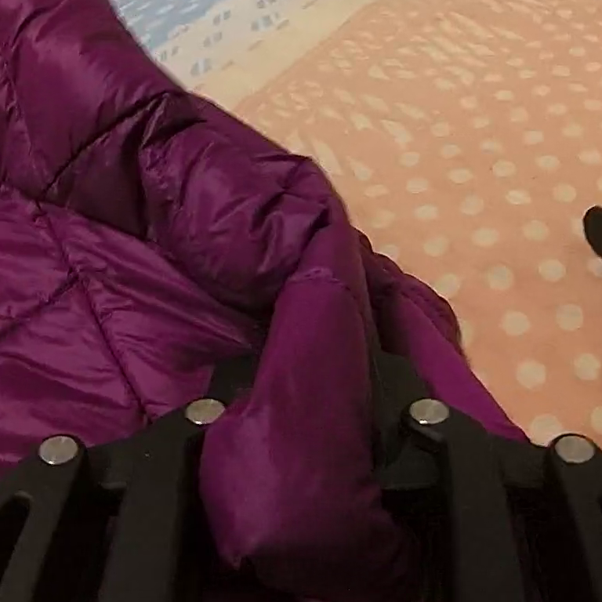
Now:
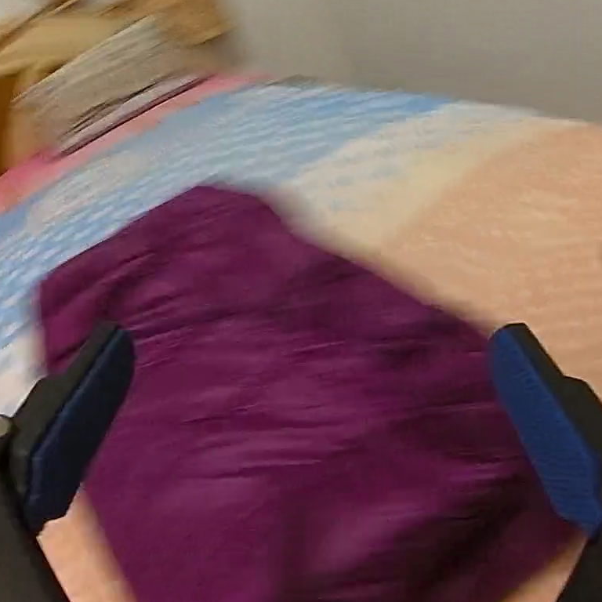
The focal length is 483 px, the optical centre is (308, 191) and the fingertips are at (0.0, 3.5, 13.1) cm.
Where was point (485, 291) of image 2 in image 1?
[372, 148]
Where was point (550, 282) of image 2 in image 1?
[463, 125]
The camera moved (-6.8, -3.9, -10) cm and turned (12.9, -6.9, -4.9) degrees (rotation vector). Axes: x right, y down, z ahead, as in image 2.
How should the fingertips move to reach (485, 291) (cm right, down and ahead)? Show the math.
In image 1: (372, 148)
Lens distortion: too large to triangulate
Depth by eye: about 34.2 cm
Right of the camera: about 13.4 cm
Down from the camera: about 7.6 cm
Offset = (right, down, depth) - fingertips = (13.4, 7.6, 34.2) - (0.0, 3.5, 13.1) = (13.4, 4.1, 21.1) cm
Is that point where the fingertips would close? no
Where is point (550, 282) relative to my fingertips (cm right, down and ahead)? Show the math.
In image 1: (463, 125)
Lens distortion: too large to triangulate
Depth by eye: about 32.0 cm
Right of the camera: about 17.9 cm
Down from the camera: about 6.7 cm
Offset = (right, down, depth) - fingertips = (17.9, 6.7, 32.0) - (0.0, 3.5, 13.1) = (17.9, 3.2, 18.9) cm
Is that point where the fingertips would close? no
